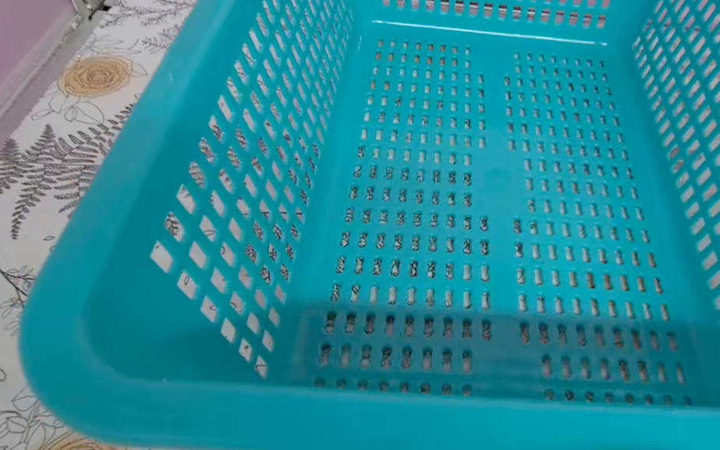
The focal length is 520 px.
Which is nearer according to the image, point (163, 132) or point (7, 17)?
point (163, 132)

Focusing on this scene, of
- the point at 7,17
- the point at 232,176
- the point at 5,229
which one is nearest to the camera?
the point at 232,176

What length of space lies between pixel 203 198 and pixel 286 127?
3.00 inches

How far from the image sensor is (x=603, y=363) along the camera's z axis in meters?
0.22

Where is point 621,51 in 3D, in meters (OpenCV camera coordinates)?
(0.192, -0.119, 0.352)

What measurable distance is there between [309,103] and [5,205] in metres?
0.16

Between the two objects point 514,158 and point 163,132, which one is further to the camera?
point 514,158

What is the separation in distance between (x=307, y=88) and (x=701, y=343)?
0.23 meters

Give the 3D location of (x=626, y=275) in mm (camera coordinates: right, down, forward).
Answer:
(137, 25, 245)

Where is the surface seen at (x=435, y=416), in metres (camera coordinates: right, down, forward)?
(0.017, 0.039, 0.112)

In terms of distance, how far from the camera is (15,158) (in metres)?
0.32

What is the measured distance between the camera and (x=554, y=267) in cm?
25.1

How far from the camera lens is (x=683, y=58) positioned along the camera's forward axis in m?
0.28

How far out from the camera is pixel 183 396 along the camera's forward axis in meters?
0.12

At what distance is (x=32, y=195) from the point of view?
0.31m

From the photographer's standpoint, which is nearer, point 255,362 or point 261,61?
point 255,362

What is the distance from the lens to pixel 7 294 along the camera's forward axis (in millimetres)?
271

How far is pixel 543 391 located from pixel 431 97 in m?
0.19

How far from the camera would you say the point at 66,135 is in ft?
1.10

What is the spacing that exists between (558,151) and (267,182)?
0.568ft

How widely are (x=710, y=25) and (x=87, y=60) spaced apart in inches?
15.00

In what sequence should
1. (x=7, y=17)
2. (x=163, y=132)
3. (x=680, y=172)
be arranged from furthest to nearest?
1. (x=7, y=17)
2. (x=680, y=172)
3. (x=163, y=132)

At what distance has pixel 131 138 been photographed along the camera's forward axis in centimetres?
17.2
